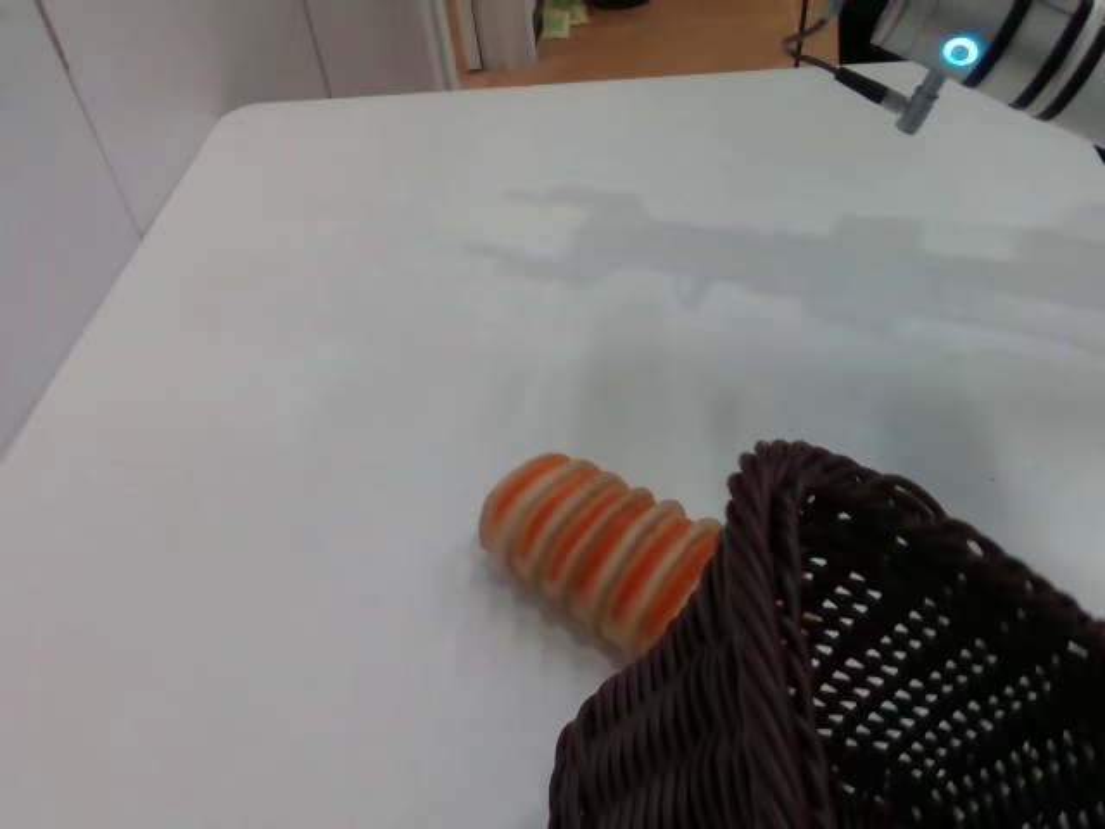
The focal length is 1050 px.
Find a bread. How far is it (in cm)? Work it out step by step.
Location: (596, 550)
Edge pixels: (553, 605), (626, 484)
Apparent span = √((626 - 553)² + (605 - 484)²) = 141 px
Physical span ≈ 6.6 cm
Depth = focal length × physical span / apparent span = 1050 × 6.6 / 141 = 49.1 cm
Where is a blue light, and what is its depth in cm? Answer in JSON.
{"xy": [955, 52], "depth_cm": 48.1}
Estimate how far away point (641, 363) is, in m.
0.627
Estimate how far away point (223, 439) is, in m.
0.617
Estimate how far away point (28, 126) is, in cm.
65.9
